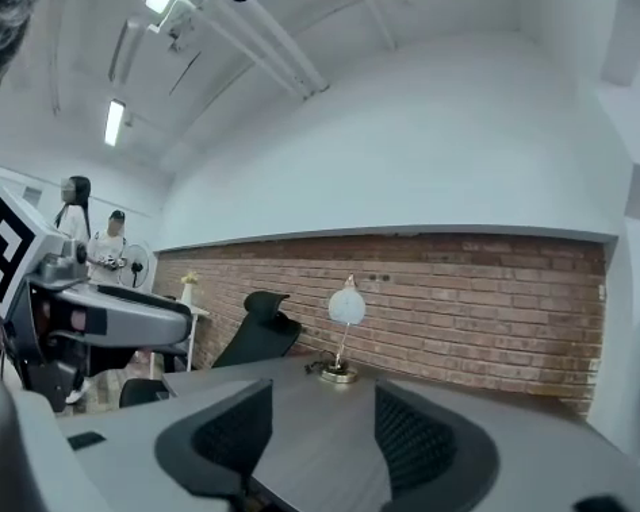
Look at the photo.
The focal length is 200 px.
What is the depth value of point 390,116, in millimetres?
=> 1043 mm
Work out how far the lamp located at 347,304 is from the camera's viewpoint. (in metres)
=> 0.656 m
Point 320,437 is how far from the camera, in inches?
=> 12.3 in
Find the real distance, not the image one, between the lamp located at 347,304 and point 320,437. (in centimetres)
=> 40.6 cm
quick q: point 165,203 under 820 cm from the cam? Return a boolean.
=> true
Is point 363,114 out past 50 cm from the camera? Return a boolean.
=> true
